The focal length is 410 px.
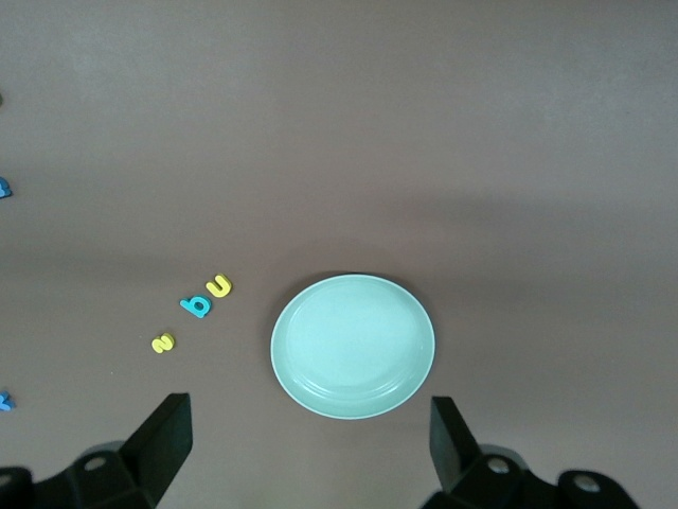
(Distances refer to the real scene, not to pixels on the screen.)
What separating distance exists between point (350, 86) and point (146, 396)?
1.511 ft

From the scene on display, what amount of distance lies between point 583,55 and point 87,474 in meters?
0.524

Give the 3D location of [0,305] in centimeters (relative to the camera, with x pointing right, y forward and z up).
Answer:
(-41.1, 48.9, -6.0)

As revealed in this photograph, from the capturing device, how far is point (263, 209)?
0.464m

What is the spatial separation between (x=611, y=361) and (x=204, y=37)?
2.060ft

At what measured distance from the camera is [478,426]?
569 millimetres

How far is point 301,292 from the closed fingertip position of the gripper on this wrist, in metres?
0.310

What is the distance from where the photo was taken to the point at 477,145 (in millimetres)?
450

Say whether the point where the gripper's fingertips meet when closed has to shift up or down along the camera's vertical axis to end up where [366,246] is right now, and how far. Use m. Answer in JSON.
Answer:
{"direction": "up", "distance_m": 0.071}

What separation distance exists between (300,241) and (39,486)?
381 millimetres

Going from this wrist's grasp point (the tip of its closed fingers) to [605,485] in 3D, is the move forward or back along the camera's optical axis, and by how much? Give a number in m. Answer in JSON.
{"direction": "back", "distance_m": 0.070}

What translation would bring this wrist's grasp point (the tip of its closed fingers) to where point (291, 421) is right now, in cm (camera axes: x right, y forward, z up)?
(-5.7, 39.2, -16.5)

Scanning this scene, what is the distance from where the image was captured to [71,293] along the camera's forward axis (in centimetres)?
48.7

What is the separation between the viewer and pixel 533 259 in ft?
1.619

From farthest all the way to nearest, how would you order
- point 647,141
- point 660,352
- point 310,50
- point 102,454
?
1. point 660,352
2. point 647,141
3. point 310,50
4. point 102,454

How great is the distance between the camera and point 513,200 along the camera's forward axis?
0.471 meters

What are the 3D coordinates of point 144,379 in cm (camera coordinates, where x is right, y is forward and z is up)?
(-25.5, 52.7, -15.9)

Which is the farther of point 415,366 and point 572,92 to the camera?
point 415,366

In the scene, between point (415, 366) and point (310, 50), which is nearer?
point (310, 50)

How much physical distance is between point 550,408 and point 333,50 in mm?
536

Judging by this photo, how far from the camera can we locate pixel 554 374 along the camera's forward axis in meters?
0.546

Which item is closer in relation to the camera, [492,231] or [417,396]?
[492,231]

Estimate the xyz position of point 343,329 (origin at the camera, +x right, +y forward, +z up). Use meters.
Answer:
(0.003, 0.511, -0.091)

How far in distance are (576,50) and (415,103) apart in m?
0.175

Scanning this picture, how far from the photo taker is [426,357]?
51.0cm

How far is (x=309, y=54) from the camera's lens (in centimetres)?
41.6

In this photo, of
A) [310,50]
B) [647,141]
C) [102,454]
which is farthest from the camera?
[647,141]
